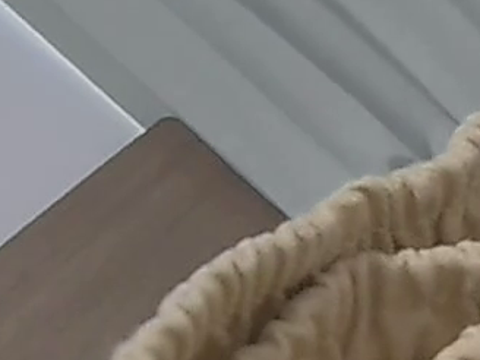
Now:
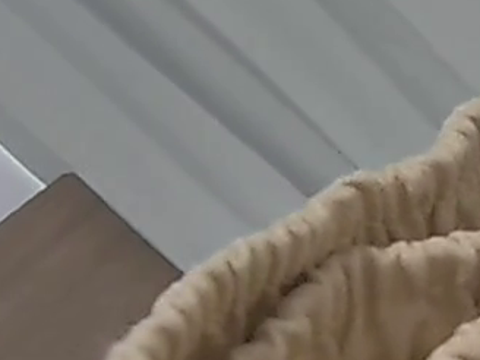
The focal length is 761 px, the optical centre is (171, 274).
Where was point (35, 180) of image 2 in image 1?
[137, 124]
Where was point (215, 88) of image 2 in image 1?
[311, 34]
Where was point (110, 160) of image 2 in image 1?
[212, 103]
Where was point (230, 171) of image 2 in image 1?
[328, 116]
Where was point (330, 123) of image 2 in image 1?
[422, 71]
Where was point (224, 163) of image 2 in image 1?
[318, 104]
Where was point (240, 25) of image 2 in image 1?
out of view
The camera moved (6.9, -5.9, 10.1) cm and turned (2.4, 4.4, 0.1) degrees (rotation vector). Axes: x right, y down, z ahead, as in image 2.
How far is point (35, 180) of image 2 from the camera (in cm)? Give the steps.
In image 1: (137, 124)
Lens distortion: small
With the camera's turn undone = (137, 124) rotated by (-2.4, -4.4, -0.1) degrees = (78, 156)
Parallax in x = 78 - 35 = 43 px
Pixels from centre = 78 - 171 = -93 px
Depth = (focal length × move right - pixels from centre × move ahead) / parallax = (761 × 6.9 - (-93) × 10.1) / 43 = (5250.9 - (-939.3)) / 43 = 6190.2 / 43 = 144.0 cm
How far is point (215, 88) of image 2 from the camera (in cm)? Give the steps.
In image 1: (311, 34)
Lens distortion: too large to triangulate
Depth ≈ 115.3 cm
